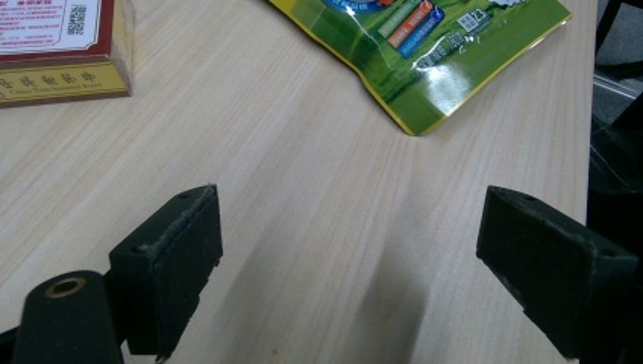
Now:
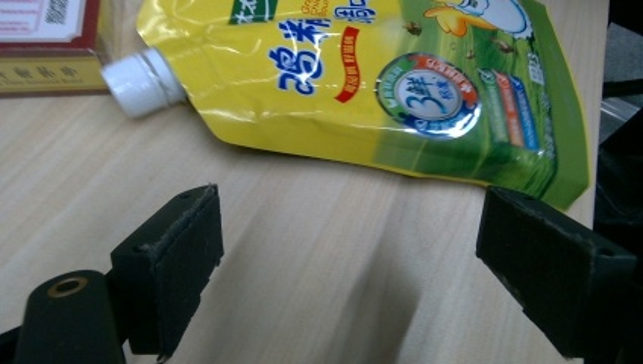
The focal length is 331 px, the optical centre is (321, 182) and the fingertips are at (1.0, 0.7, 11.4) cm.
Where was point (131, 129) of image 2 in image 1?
[140, 127]
